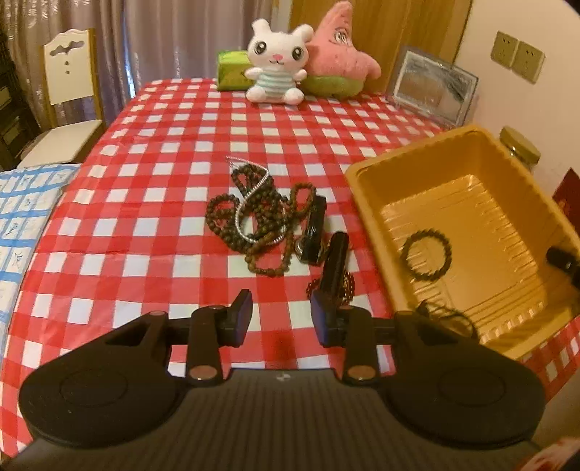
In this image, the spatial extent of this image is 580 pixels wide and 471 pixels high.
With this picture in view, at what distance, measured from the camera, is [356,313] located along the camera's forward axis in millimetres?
95

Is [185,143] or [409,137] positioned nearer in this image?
[185,143]

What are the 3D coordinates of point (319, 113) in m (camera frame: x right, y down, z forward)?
(0.074, -0.233, 0.505)

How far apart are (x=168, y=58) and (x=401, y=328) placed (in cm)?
158.9

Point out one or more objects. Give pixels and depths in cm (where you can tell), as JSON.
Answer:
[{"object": "pink star plush", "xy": [337, 54], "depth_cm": 47.2}, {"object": "silver chain", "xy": [238, 218]}, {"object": "chair", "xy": [69, 91]}, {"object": "dark bead bracelet", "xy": [427, 255]}, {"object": "white bunny plush", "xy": [275, 62], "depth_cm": 44.1}, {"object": "yellow plastic tray", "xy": [366, 203], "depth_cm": 26.2}]

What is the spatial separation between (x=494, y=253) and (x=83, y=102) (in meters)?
1.915

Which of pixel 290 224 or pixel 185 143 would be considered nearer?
pixel 290 224

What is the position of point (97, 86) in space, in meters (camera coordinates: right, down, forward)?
(-0.910, -0.706, 0.956)

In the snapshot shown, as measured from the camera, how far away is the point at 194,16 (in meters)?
1.014

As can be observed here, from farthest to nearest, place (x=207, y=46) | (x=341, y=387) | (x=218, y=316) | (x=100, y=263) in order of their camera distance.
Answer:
(x=207, y=46) → (x=100, y=263) → (x=218, y=316) → (x=341, y=387)

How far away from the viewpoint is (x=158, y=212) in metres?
0.286

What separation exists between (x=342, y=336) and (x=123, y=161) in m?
0.382

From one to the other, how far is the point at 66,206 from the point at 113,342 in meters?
0.310

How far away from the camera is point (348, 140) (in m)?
0.442

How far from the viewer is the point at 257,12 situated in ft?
3.405

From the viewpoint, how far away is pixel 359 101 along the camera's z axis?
58.1 cm

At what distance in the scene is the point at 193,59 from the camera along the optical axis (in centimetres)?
119.0

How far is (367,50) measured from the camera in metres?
0.557
